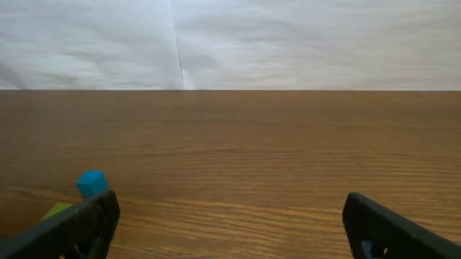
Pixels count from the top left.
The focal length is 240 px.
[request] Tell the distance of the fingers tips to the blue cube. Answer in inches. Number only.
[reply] 12.1
